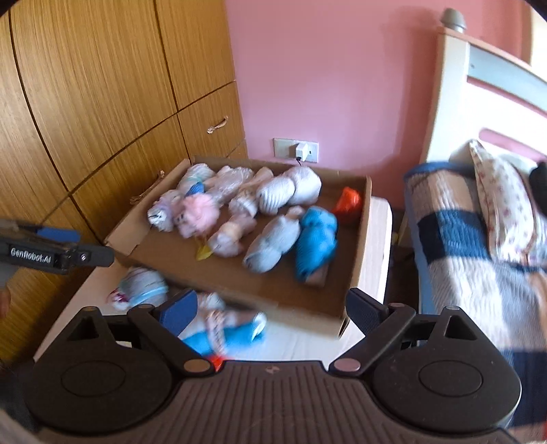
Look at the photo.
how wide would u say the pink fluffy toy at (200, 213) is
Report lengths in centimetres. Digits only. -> 6.6
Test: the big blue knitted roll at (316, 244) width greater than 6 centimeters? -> No
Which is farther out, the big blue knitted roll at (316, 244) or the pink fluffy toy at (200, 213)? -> pink fluffy toy
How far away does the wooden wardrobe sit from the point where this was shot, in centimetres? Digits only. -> 36.5
